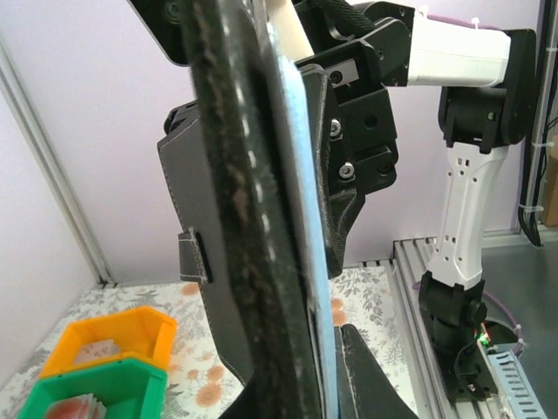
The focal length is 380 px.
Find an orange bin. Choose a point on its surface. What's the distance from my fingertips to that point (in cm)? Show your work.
Where the fingertips would meet: at (320, 345), depth ≈ 9.5 cm
Orange bin: at (140, 329), depth ≈ 69.4 cm
Ahead = object depth - fingertip depth = 69.4 - 9.5 = 59.9 cm
Right of the fingertips ≈ -32.0 cm
Down from the fingertips ≈ 18.9 cm
Distance = √(ahead² + right² + down²) = √(59.9² + (-32.0)² + 18.9²) = 70.5 cm
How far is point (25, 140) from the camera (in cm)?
75.6
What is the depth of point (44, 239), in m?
0.780
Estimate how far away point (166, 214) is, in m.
0.868
